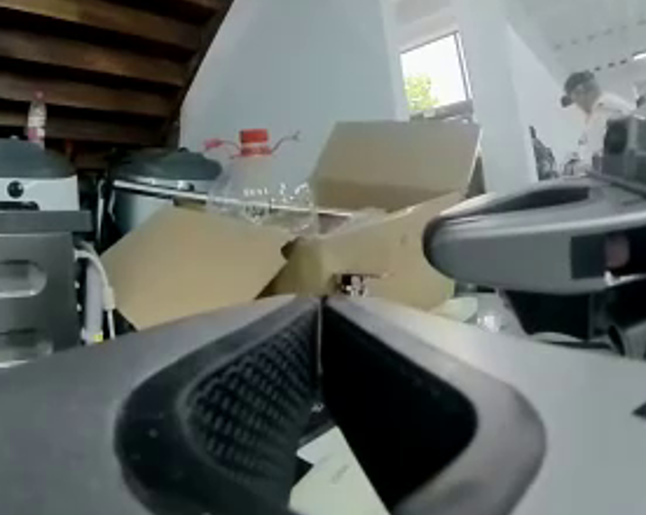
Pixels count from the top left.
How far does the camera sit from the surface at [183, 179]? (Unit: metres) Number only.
1.4
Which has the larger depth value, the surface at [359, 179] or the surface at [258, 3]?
surface at [258, 3]
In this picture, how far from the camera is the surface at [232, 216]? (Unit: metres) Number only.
0.7
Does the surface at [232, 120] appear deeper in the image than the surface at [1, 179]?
yes
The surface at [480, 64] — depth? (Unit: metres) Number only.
1.6
